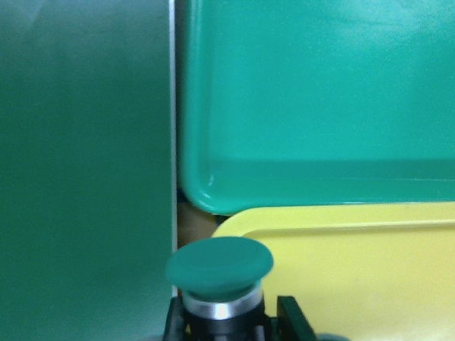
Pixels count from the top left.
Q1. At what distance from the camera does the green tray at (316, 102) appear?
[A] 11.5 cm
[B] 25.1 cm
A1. B

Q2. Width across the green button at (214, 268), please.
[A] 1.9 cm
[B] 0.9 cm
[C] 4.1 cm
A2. C

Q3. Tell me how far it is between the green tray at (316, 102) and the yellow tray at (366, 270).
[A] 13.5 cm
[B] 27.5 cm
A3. A

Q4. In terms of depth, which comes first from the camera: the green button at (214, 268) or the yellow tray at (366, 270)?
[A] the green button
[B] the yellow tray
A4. A

